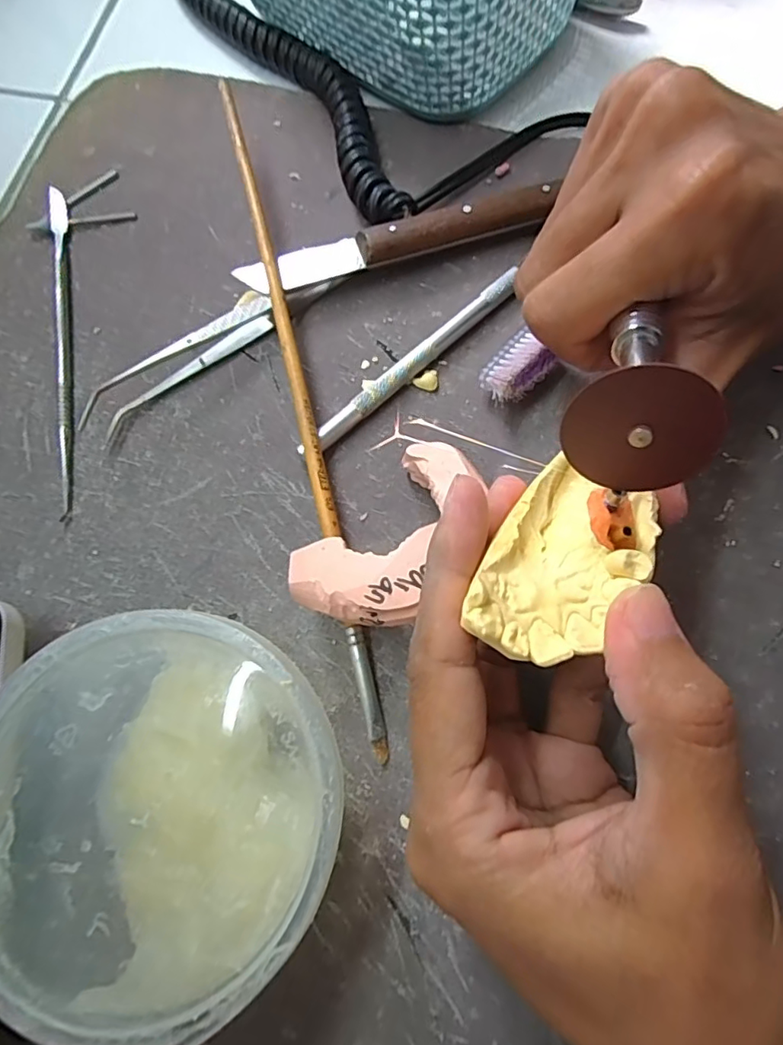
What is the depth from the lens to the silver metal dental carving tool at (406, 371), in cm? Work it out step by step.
Edge pixels: (318, 439), (514, 278)
Actual span across the view: about 10.0 cm
Apparent span = sqrt((514 - 318)^2 + (439 - 278)^2) = 254 px
Focal length: about 560 px
Distance = focal length * actual span / apparent span = 560 * 10.0 / 254 = 22.0 cm
